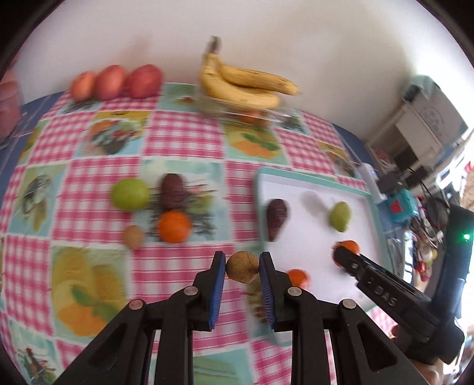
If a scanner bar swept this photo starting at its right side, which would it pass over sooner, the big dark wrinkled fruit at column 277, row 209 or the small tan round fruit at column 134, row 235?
The big dark wrinkled fruit

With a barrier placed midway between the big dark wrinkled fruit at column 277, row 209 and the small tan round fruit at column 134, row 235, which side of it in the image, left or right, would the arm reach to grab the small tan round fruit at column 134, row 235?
Left

